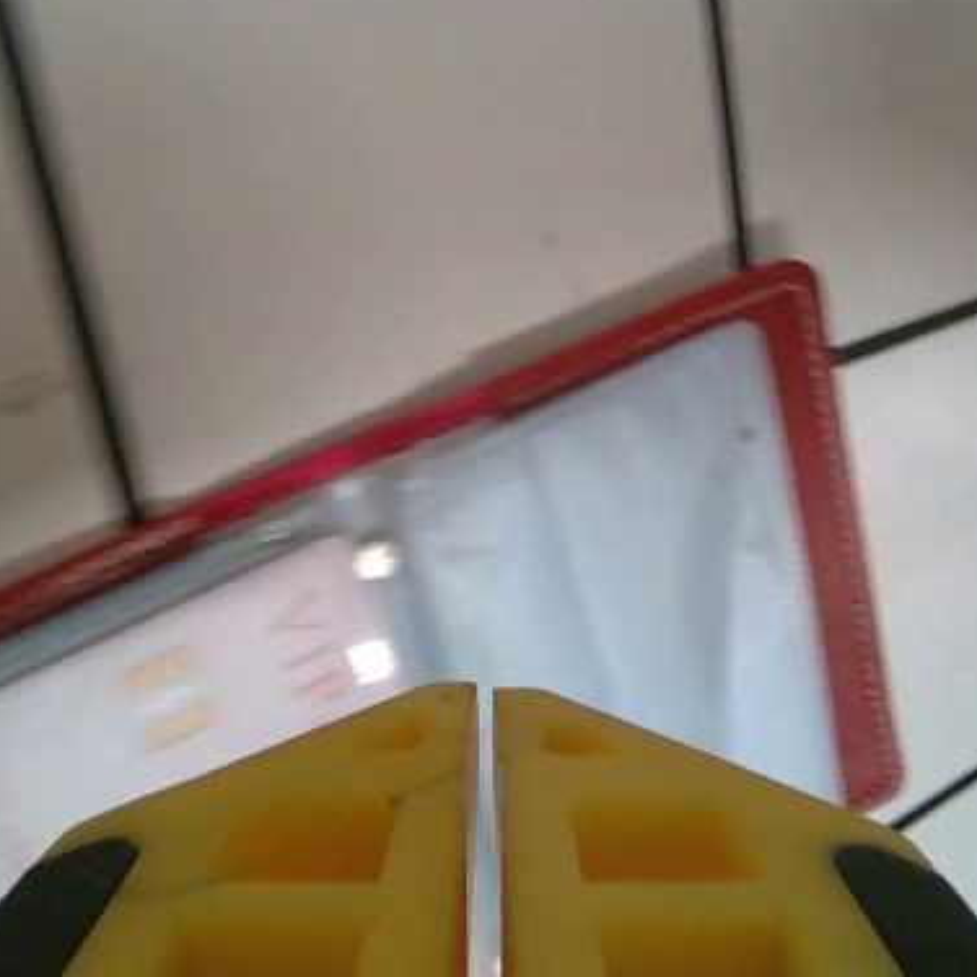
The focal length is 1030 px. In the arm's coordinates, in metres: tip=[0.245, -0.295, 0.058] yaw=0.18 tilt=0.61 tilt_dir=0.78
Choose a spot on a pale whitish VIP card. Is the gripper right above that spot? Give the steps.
Pale whitish VIP card: at (278, 651)
Where the gripper would land: (310, 583)
Error right in the picture ≈ -0.005 m
Error up in the picture ≈ -0.008 m
Picture right, in the arm's axes = (cos(yaw), sin(yaw)) = (cos(0.18), sin(0.18)) = (0.984, 0.179)
Picture up, in the arm's axes = (-sin(yaw), cos(yaw)) = (-0.179, 0.984)
Move = error right × picture right + error up × picture up = -0.005 × (0.984, 0.179) + (-0.008) × (-0.179, 0.984) = (-0.003, -0.009) m
Target = tip + move = (0.245, -0.295) + (-0.003, -0.009) = (0.242, -0.304) m
Length of the move = √((-0.003)² + (-0.009)²) = 0.009 m
Lined up (within 0.02 m)? 0.009 < 0.02, so yes
